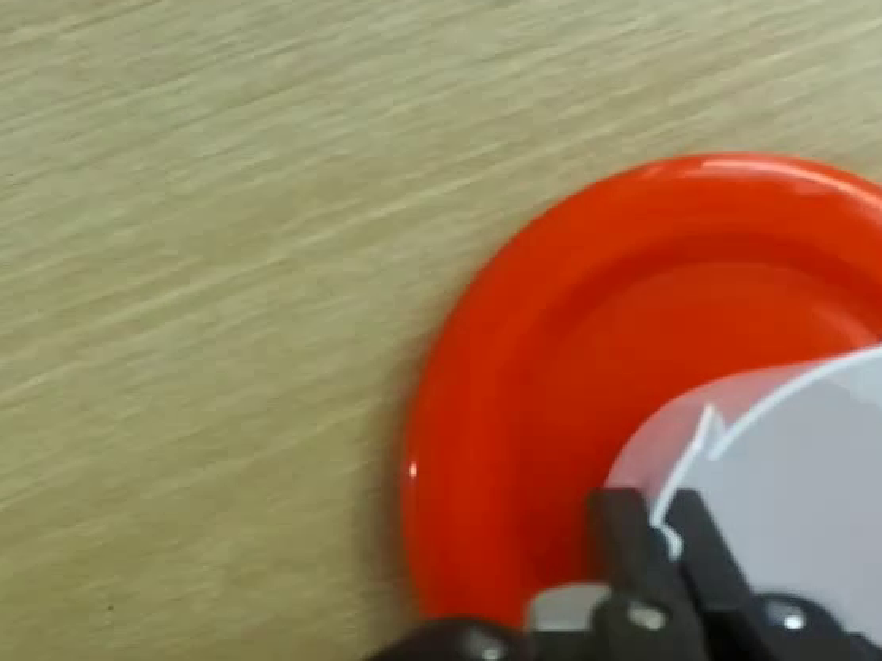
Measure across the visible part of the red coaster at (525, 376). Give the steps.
Physical size: about 11.5 cm
Opposite edges: (398, 525), (845, 172)
Size in the image = sqrt((845 - 398)^2 + (525 - 172)^2) = 570 px
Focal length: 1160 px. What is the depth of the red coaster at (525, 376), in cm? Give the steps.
Distance from the camera = focal length * physical size / size in the image = 1160 * 11.5 / 570 = 23.4 cm
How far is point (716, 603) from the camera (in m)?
0.135
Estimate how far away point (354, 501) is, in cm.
24.7
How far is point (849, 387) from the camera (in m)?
0.180
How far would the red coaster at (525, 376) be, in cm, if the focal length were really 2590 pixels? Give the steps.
Distance from the camera = focal length * physical size / size in the image = 2590 * 11.5 / 570 = 52.3 cm
